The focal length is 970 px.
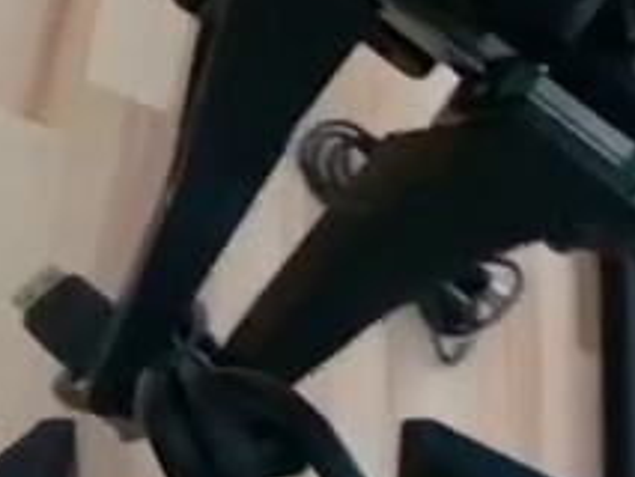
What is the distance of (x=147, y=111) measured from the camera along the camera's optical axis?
1.337ft

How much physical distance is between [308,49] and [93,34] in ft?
0.956

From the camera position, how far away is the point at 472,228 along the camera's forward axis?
14.6 cm

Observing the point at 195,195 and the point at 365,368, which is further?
the point at 365,368

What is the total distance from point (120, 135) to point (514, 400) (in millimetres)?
226

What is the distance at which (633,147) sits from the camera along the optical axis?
15.4 cm

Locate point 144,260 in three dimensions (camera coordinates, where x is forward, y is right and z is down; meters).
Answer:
(0.144, -0.026, 0.003)

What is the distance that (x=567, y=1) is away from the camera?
138 mm

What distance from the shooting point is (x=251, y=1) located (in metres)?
0.132

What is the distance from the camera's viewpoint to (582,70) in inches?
5.85

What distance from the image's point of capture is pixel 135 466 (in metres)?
0.355

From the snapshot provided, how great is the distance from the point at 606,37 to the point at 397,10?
29 millimetres

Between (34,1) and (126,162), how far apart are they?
77mm

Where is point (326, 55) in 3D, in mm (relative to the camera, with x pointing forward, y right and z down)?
(136, 1, -25)

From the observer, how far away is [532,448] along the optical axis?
474mm

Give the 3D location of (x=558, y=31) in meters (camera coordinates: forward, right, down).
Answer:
(0.140, 0.032, -0.028)

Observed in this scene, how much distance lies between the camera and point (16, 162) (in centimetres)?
36.5

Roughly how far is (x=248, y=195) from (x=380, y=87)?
1.169ft

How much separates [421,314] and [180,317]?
0.319 meters
